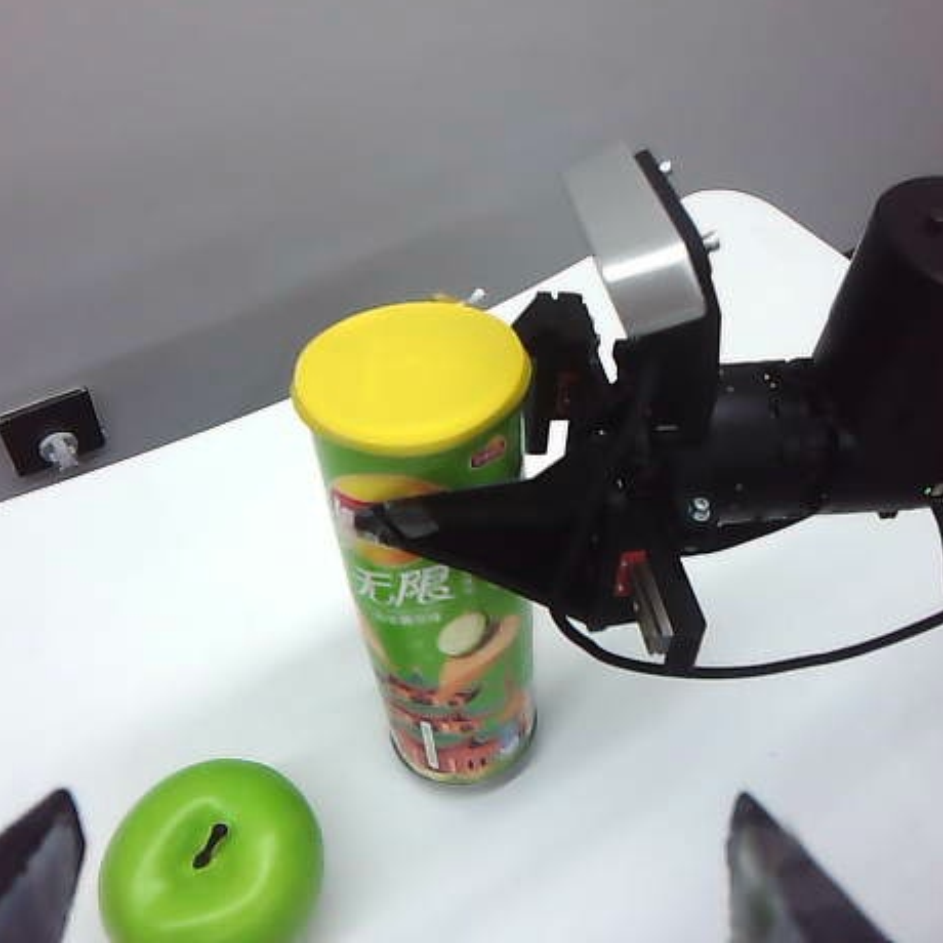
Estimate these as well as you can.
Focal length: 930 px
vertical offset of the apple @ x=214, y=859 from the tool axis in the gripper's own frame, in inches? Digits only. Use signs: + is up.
-8.4
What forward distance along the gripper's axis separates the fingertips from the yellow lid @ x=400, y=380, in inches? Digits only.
7.2
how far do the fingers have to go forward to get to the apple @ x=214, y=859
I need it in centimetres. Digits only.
15.9
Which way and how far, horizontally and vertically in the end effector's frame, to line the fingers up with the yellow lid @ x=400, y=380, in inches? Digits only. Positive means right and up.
(-0.7, -1.3)
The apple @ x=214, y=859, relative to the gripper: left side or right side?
left
